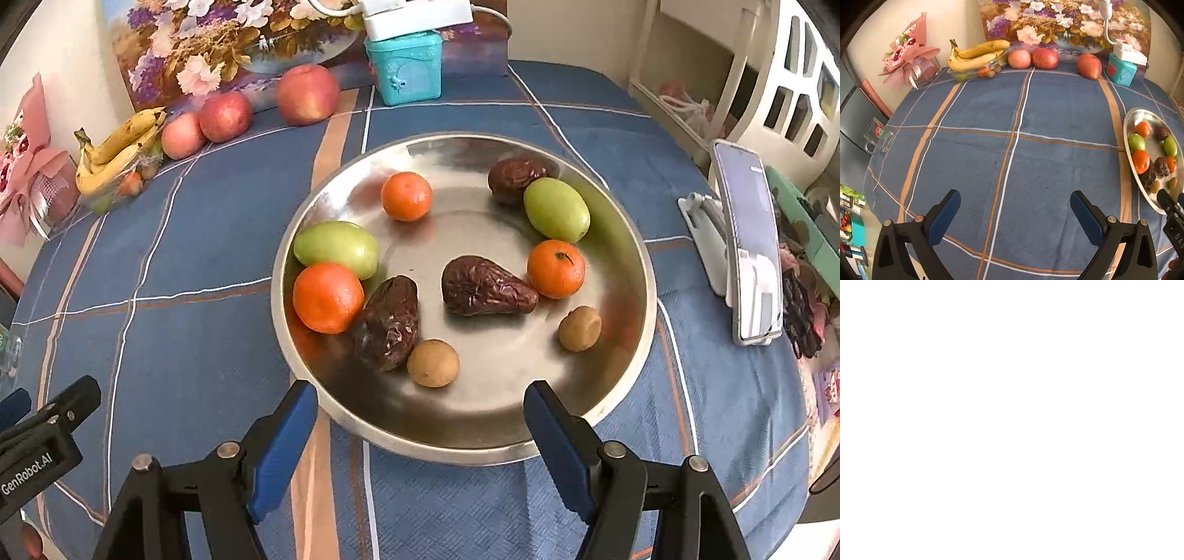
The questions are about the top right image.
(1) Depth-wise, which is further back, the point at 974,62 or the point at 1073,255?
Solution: the point at 974,62
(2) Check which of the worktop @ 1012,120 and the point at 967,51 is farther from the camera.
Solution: the point at 967,51
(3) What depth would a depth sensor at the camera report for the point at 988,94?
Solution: 301 mm
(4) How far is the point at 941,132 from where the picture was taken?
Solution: 269 mm
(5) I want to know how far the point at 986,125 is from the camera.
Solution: 253 mm
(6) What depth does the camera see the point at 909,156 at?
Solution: 258 mm
